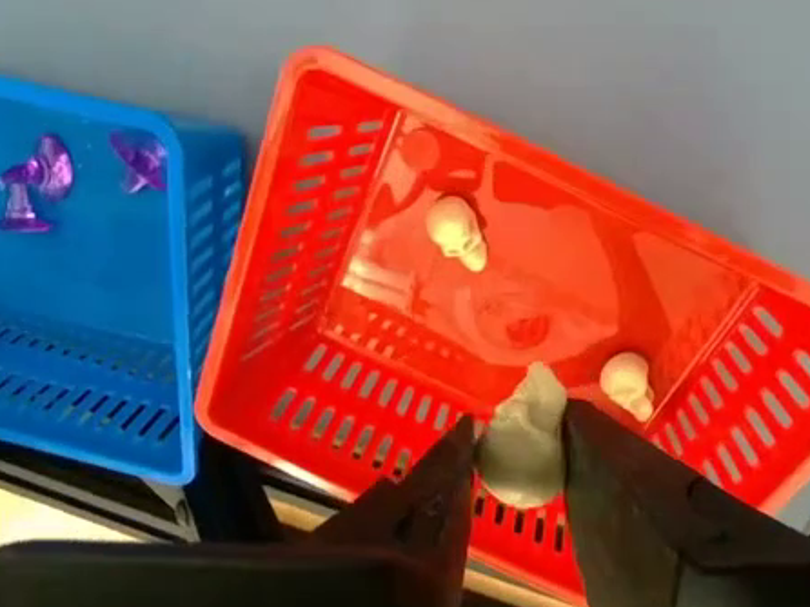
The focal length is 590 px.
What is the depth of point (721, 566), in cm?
5.5
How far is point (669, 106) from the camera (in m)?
0.168
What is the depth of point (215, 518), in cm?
19.6
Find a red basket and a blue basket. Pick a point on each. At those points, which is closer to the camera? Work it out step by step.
Red basket: at (714, 358), depth ~ 19.0 cm
Blue basket: at (80, 340), depth ~ 23.2 cm
Comparison: 19.0 < 23.2
Closer: red basket
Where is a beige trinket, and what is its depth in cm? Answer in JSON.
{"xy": [523, 431], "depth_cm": 10.3}
